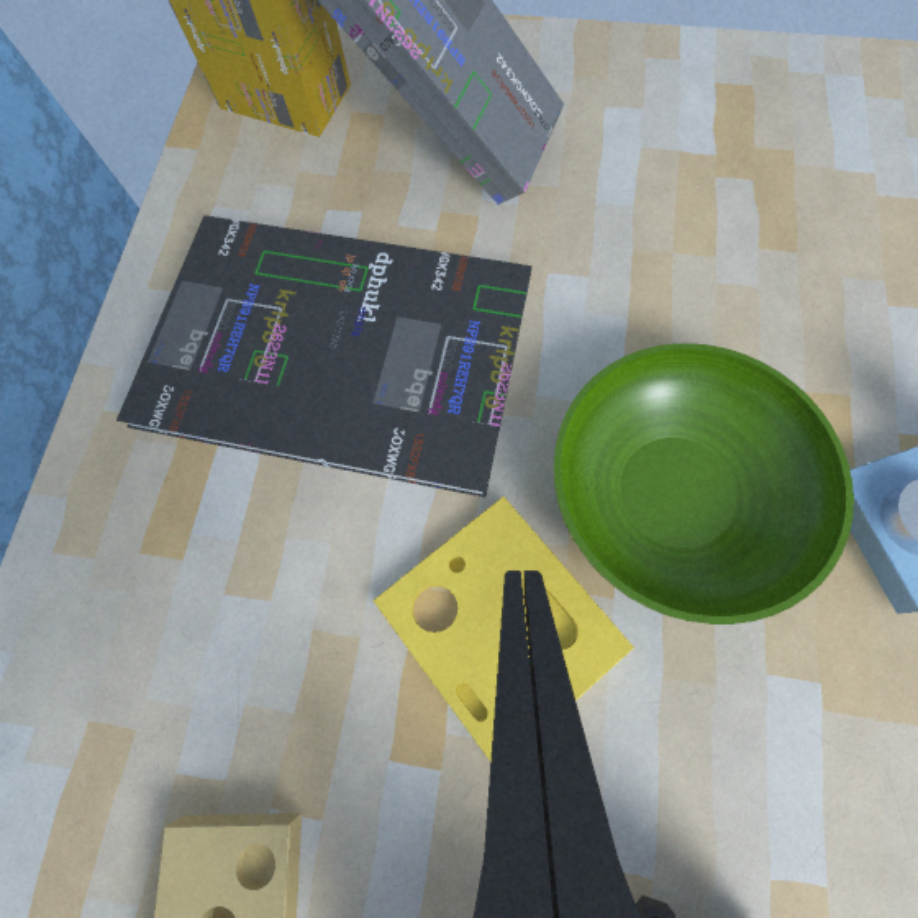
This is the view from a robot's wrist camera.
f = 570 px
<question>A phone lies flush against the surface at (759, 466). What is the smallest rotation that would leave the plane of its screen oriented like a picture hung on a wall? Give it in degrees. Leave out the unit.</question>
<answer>62</answer>
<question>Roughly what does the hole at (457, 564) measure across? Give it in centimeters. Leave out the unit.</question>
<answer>0.9</answer>
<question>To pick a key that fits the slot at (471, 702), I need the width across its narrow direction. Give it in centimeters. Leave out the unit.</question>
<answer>0.7</answer>
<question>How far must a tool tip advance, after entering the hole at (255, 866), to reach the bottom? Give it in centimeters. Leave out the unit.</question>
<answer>0.7</answer>
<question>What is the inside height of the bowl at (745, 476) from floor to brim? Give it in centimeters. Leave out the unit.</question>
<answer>3.4</answer>
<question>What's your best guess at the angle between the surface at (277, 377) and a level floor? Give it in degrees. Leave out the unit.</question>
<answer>0</answer>
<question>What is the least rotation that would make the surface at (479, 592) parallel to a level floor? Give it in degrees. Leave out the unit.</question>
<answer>0</answer>
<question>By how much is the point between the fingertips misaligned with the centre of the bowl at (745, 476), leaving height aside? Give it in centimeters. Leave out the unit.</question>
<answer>11.7</answer>
